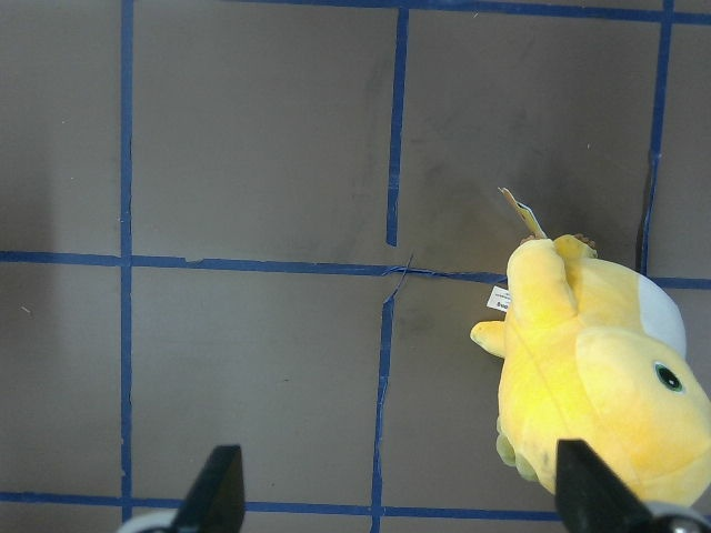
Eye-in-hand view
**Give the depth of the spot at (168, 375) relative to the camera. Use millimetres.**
483 mm

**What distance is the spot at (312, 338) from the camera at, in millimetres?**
479 mm

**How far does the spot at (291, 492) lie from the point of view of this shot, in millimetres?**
494 mm

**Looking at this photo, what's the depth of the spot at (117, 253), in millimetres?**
471 mm

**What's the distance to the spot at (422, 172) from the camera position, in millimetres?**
464 mm

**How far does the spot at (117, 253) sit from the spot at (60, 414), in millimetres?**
165 mm

